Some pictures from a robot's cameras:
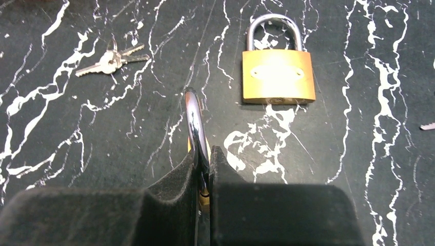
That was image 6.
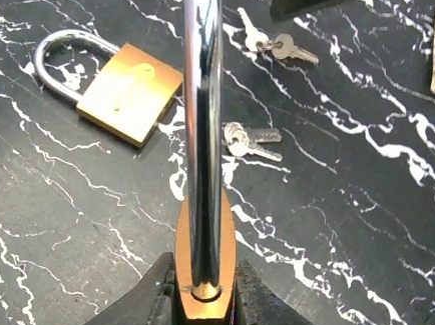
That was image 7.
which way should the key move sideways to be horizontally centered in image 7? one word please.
left
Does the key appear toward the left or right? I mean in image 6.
right
